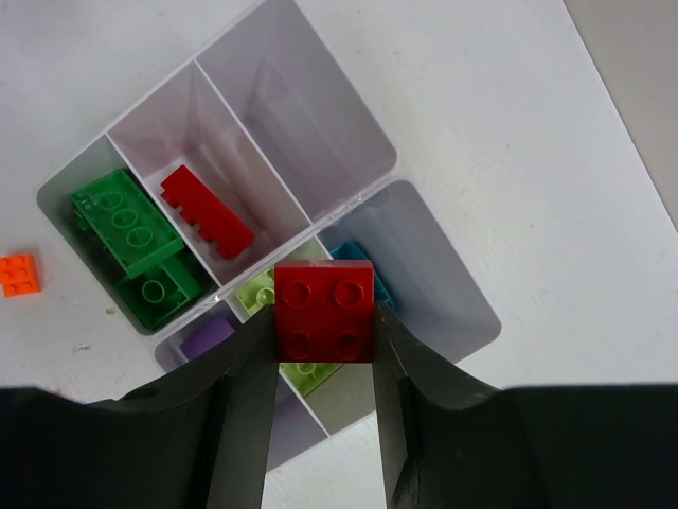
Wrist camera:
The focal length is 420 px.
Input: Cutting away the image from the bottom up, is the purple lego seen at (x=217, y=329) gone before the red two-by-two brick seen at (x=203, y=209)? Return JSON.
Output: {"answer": "yes"}
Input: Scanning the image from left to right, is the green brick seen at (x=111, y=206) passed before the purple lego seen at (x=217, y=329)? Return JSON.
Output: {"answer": "yes"}
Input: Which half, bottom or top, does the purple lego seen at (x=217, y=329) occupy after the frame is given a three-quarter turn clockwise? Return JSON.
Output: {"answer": "bottom"}
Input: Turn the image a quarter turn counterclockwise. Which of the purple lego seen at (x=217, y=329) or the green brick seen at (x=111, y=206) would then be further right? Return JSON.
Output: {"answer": "the purple lego"}
